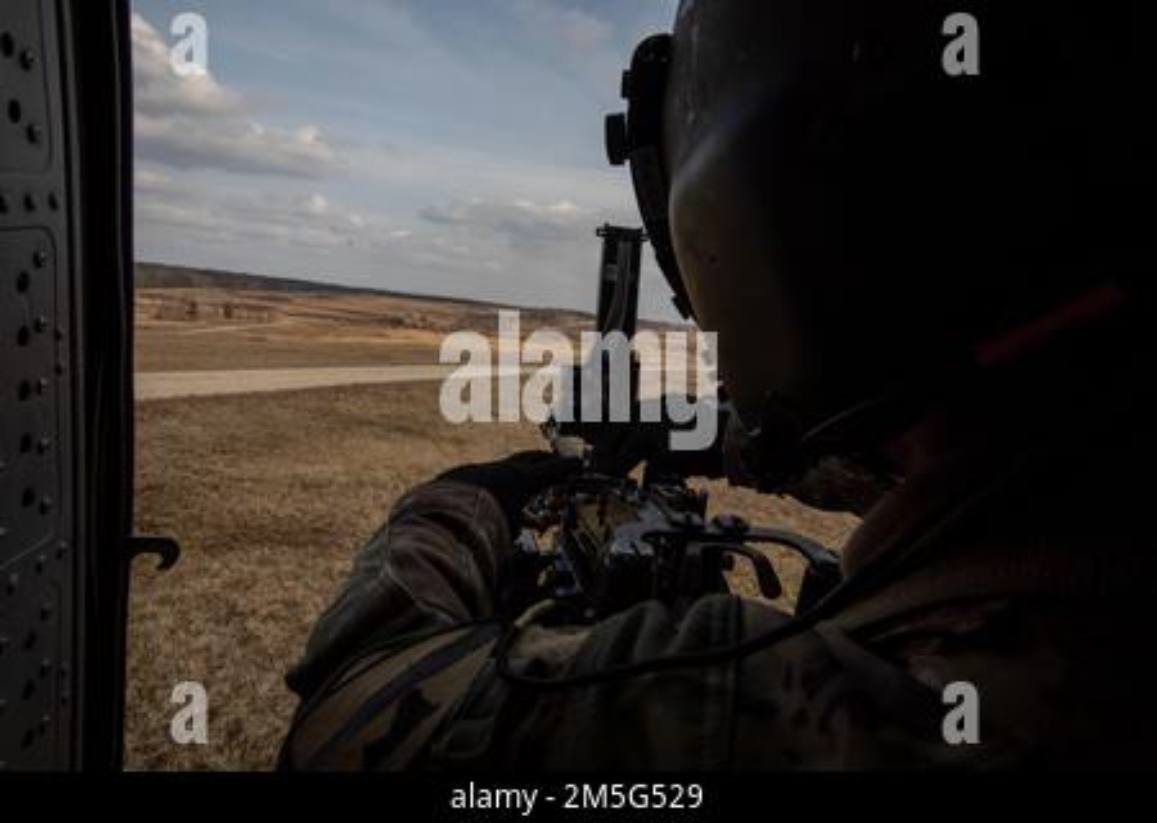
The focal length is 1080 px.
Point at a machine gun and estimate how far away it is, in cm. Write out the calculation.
Location: (631, 515)
Edge pixels: (600, 232), (677, 608)
Span in pixels = √((677 - 600)² + (608 - 232)²) = 384 px
Physical span ≈ 37.8 cm
Depth = focal length · physical span / span in pixels = 1080 · 37.8 / 384 = 106.3 cm
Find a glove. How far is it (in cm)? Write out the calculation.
Location: (515, 479)
Edge pixels: (440, 479), (582, 466)
Span in pixels = √((582 - 440)² + (479 - 466)²) = 143 px
Physical span ≈ 12.6 cm
Depth = focal length · physical span / span in pixels = 1080 · 12.6 / 143 = 95.2 cm
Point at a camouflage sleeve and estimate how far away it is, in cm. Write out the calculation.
Location: (412, 579)
Edge pixels: (291, 687), (497, 502)
Span in pixels = √((497 - 291)² + (687 - 502)²) = 277 px
Physical span ≈ 19.0 cm
Depth = focal length · physical span / span in pixels = 1080 · 19.0 / 277 = 74.1 cm
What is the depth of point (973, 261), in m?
0.607
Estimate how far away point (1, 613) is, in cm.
61.4
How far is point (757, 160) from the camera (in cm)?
66.7
